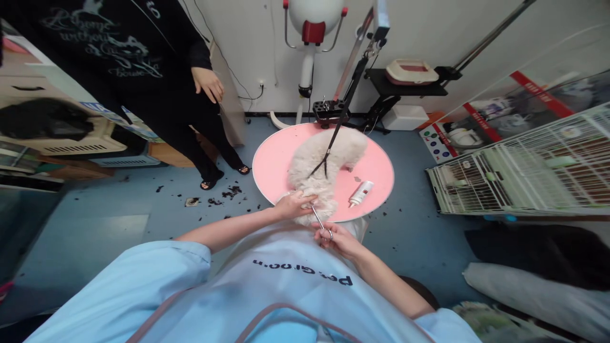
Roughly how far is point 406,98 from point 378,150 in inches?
60.92

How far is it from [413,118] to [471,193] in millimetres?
1384

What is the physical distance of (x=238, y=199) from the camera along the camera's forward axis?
151.6cm

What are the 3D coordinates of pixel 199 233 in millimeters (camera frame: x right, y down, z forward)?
(-206, 160, 303)

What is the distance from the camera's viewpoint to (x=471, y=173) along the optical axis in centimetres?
150.9

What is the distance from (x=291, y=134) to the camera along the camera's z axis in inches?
33.00

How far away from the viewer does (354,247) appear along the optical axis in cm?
32.6

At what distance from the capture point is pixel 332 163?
1.578 feet

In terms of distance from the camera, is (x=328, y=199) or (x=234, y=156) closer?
(x=328, y=199)

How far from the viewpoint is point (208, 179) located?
146.9 centimetres

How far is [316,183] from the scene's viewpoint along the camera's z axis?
1.455ft

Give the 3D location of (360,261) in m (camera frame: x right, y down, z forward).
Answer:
(0.131, 0.255, 0.327)

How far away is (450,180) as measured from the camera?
1554 mm

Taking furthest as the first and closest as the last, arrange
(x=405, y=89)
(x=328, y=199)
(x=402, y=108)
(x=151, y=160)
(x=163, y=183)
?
(x=402, y=108)
(x=163, y=183)
(x=151, y=160)
(x=405, y=89)
(x=328, y=199)

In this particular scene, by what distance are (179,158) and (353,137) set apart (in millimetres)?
1786

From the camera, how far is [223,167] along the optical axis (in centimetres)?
164.7

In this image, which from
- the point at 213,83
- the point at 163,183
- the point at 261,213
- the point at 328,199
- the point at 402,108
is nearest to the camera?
the point at 261,213

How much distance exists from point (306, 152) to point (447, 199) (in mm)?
1945

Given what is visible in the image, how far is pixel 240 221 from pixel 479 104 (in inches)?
98.37

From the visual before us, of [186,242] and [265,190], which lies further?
[265,190]

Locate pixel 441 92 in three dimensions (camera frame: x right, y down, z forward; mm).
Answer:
(1205, -928, 1286)

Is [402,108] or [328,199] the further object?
[402,108]

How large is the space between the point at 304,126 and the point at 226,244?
818mm
